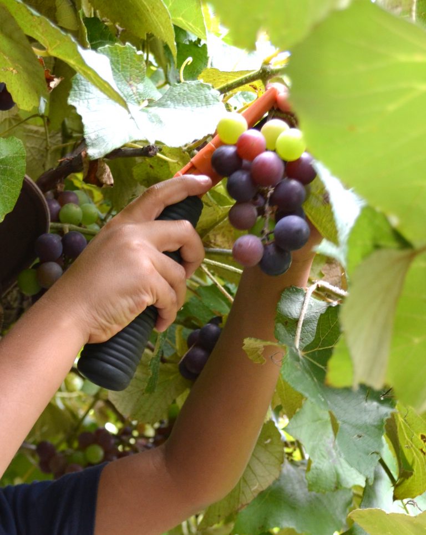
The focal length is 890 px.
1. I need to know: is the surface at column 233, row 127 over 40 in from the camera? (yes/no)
No
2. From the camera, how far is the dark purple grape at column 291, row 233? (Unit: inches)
I'd estimate 21.5 in.
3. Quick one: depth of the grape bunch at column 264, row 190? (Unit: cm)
56.2 cm or so.
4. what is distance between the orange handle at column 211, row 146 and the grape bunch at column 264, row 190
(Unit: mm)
The distance is about 62 mm.
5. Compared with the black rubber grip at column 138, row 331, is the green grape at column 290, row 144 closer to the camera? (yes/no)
Yes
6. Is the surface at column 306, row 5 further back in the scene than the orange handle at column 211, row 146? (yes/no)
No
